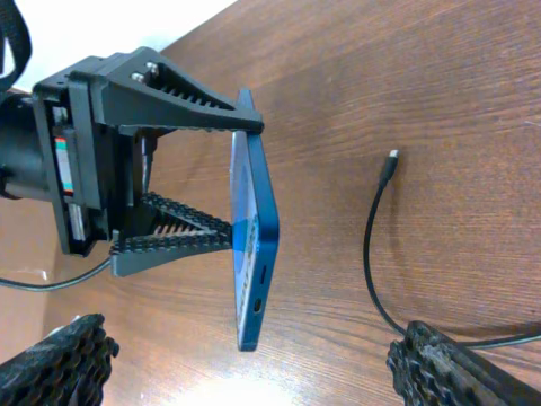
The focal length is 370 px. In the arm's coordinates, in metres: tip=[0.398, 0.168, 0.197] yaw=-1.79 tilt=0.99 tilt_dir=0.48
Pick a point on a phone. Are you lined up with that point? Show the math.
Phone: at (255, 218)
Spot straight below the gripper: (479, 316)
Gap right in the picture ≈ -0.020 m
Gap up in the picture ≈ 0.038 m
Picture right, in the arm's axes = (cos(yaw), sin(yaw)) = (cos(-1.79), sin(-1.79)) = (-0.217, -0.976)
Picture up, in the arm's axes = (-sin(yaw), cos(yaw)) = (0.976, -0.217)
Move = gap right * picture right + gap up * picture up = -0.020 * (-0.217, -0.976) + 0.038 * (0.976, -0.217) = (0.041, 0.011) m
Target = tip + move = (0.398, 0.168) + (0.041, 0.011) = (0.439, 0.179) m
Length of the move = sqrt(0.041^2 + 0.011^2) = 0.042 m
Lined up (within 0.02 m)? 0.042 >= 0.02, so no
